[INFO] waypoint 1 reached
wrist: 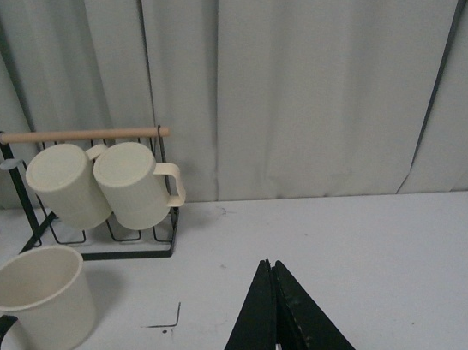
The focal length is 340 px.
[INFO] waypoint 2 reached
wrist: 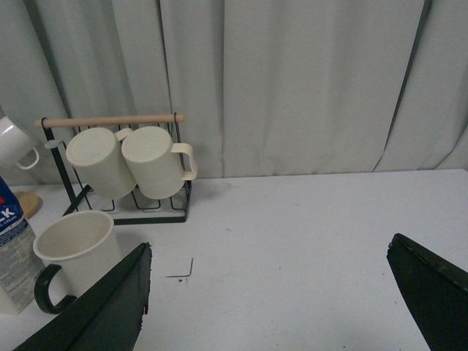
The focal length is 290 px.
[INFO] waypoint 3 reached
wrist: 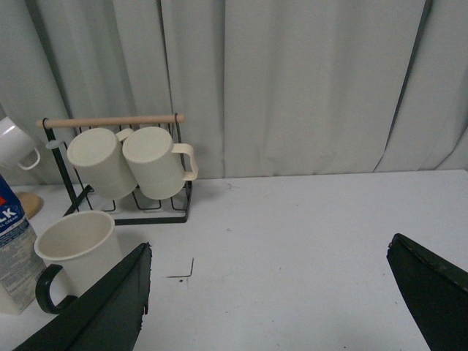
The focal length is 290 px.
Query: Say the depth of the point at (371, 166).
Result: 64.4 cm
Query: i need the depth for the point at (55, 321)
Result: 6.6 cm
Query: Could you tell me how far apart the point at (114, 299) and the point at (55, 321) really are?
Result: 1.3 cm
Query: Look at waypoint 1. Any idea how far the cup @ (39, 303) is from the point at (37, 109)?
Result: 32.8 cm
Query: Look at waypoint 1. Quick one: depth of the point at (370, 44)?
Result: 48.9 cm
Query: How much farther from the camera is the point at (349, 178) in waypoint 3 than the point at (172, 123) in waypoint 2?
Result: 14.8 cm
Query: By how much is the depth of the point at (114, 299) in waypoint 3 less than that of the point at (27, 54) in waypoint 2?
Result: 40.0 cm
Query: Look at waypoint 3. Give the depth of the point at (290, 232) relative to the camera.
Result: 49.6 cm
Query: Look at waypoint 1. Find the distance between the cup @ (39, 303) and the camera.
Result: 30.9 cm
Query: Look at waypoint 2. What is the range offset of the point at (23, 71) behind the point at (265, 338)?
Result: 15.1 cm
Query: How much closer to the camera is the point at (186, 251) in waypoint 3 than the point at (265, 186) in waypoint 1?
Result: 15.8 cm
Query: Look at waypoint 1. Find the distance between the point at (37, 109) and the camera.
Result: 52.1 cm
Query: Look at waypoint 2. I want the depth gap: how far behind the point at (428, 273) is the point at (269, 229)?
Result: 42.4 cm
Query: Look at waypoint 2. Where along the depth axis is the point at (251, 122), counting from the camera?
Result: 56.6 cm
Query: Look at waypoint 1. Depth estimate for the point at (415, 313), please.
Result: 40.5 cm
